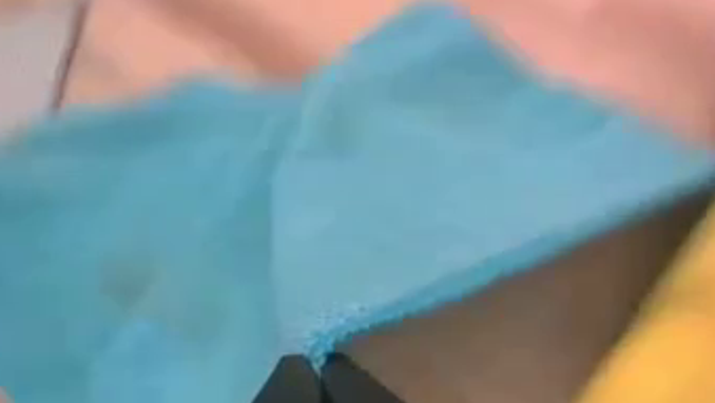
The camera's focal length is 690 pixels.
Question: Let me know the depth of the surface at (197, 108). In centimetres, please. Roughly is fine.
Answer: 37 cm

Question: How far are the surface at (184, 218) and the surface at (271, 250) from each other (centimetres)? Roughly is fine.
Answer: 5 cm

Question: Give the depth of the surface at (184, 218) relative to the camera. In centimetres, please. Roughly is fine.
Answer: 33 cm

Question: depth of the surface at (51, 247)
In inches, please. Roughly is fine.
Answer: 13 in

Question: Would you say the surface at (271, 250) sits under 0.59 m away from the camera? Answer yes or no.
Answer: yes

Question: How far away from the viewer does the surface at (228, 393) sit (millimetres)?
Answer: 280 mm

